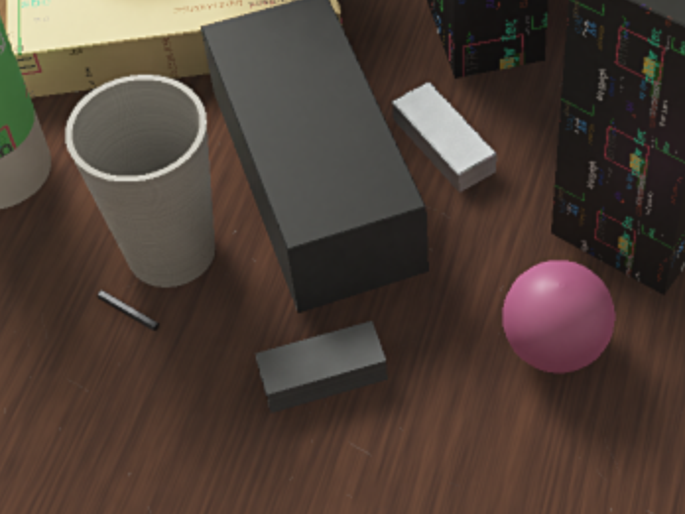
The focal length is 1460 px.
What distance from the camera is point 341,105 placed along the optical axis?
0.783 meters

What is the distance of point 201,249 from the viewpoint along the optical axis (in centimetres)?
78.0

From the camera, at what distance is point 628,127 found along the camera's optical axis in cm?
68.6

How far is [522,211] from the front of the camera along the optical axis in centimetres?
80.7

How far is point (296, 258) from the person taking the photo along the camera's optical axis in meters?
0.739

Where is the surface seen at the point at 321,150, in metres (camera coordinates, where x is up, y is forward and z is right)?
(0.056, 0.766, -0.011)

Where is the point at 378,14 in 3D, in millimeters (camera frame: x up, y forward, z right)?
(150, 902, 22)

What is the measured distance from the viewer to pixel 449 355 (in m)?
0.757

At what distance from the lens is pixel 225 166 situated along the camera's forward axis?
0.840m

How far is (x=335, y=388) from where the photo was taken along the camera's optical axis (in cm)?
74.5

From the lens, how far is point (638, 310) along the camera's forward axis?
0.765 meters
